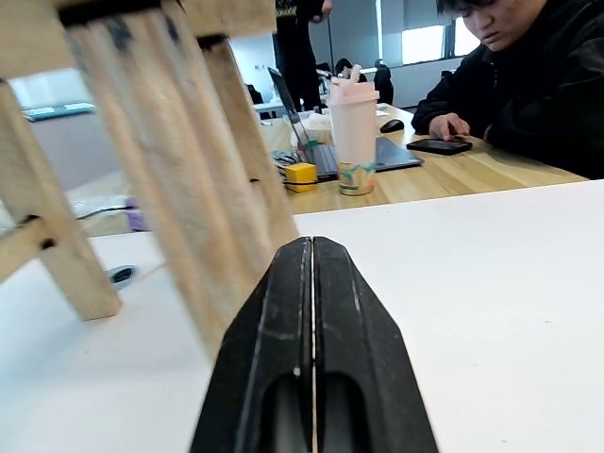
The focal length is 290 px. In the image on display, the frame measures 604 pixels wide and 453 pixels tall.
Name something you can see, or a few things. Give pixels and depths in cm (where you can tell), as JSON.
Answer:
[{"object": "mouse", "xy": [393, 125]}, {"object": "small yellow block", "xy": [302, 175], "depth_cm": 57.8}, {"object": "wooden desk", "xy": [500, 175], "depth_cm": 51.4}, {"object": "lidded tumbler", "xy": [355, 135], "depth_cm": 47.0}, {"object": "dark phone", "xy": [442, 144], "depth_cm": 73.0}, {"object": "open laptop", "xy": [396, 156]}]

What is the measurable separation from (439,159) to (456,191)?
0.216 meters

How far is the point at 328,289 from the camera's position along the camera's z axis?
0.218ft

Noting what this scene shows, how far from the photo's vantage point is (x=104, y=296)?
0.284 m

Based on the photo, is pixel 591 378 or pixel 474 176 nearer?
pixel 591 378

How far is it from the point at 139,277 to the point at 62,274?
0.304 ft

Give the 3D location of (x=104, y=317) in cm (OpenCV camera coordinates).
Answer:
(-20.8, 8.3, 29.4)

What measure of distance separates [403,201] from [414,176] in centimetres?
13.3

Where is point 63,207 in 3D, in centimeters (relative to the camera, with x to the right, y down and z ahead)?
(-20.5, -2.5, 24.1)

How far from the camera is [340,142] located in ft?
1.569

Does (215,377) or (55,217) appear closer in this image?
(215,377)

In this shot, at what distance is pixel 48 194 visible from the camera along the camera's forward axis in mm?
229

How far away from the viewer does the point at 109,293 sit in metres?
0.289

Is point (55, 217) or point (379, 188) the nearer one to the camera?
point (55, 217)

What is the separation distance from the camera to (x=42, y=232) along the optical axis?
234 millimetres

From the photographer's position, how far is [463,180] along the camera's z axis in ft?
1.693

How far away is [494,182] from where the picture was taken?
0.491 meters

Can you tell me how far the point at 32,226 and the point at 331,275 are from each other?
273mm
